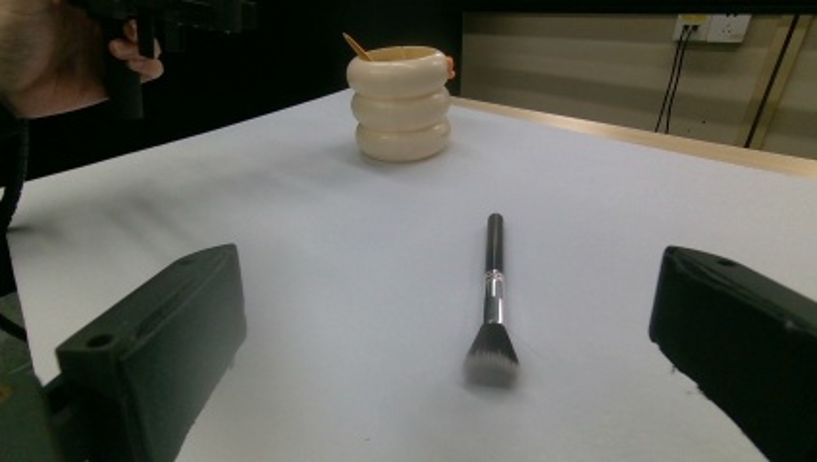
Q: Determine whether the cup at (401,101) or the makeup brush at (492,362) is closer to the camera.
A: It looks like the makeup brush is nearer.
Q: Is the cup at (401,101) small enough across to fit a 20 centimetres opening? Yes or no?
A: yes
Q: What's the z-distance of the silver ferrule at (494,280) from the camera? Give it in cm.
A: It's 24.9 centimetres away.
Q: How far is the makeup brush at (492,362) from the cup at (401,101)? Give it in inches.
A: Around 10.8 inches, point to point.
